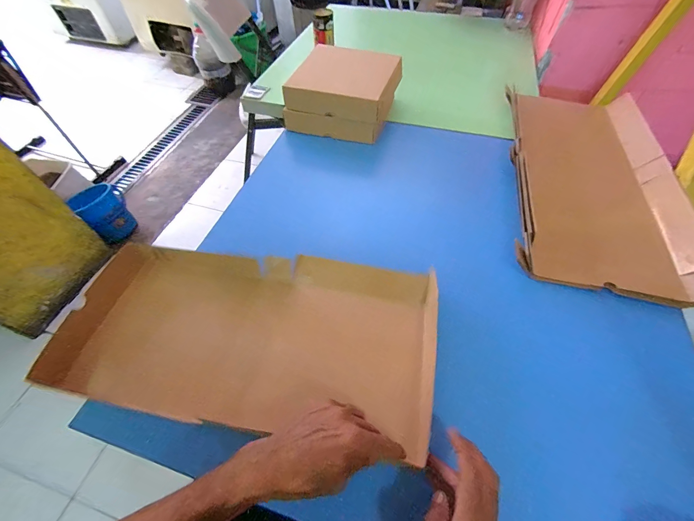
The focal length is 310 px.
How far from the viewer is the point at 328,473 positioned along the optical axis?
11.07 inches

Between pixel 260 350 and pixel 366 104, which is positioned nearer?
pixel 260 350

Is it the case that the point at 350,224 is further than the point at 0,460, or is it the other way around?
the point at 0,460

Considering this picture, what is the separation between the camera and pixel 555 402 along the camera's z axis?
2.021 ft

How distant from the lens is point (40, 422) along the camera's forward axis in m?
1.167

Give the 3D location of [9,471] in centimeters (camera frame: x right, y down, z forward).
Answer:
(-122.5, 76.7, 111.5)

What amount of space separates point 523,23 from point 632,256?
1.045m

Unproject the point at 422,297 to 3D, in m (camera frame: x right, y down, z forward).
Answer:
(0.118, 0.059, 0.482)

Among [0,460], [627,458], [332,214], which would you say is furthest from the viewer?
[0,460]

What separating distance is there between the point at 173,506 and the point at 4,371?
1.671 metres

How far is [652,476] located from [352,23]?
163.9cm

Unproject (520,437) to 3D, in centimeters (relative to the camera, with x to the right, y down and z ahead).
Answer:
(36.8, 37.5, 65.2)

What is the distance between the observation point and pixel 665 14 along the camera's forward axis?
2.409ft

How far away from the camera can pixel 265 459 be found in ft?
0.932

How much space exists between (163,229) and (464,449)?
177.3cm

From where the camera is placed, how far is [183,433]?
39.4cm

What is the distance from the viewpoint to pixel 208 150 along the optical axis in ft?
7.125

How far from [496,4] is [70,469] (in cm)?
251.0

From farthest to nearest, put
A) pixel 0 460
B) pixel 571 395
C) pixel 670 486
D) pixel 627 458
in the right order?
pixel 0 460 → pixel 571 395 → pixel 627 458 → pixel 670 486

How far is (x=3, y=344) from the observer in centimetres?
129.2

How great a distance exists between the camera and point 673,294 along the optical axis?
48.5cm

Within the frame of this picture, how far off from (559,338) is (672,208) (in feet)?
1.010

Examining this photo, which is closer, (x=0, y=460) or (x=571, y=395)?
(x=571, y=395)
